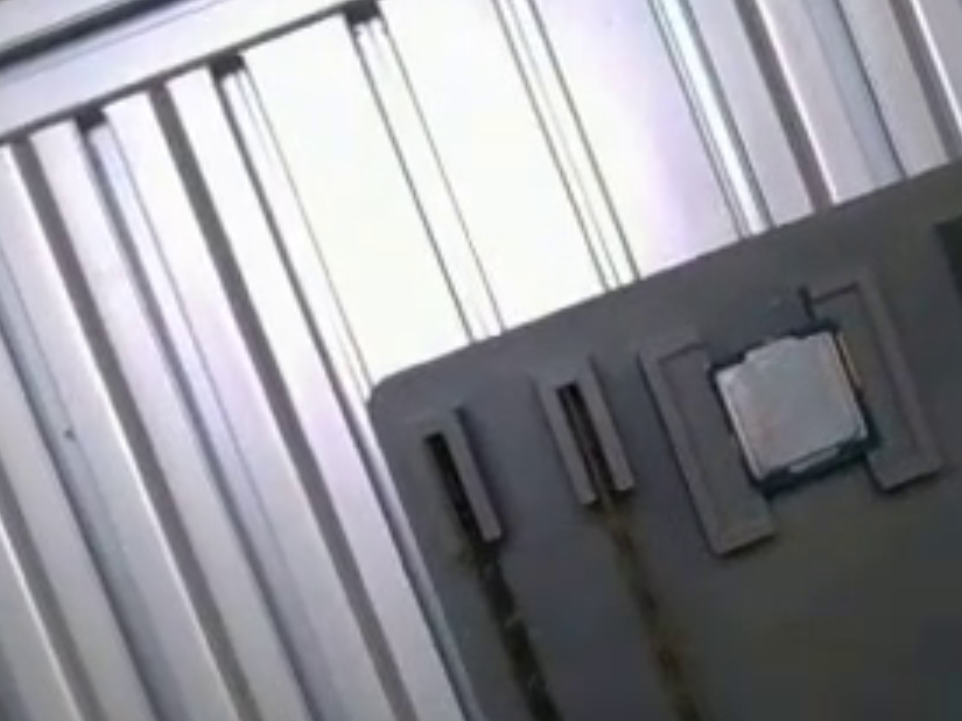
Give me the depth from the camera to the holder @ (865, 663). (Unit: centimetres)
37.2 cm
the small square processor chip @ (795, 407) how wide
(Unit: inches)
1.3 in
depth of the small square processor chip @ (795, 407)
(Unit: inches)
14.1 in
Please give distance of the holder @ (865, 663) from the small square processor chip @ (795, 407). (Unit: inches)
2.9 in
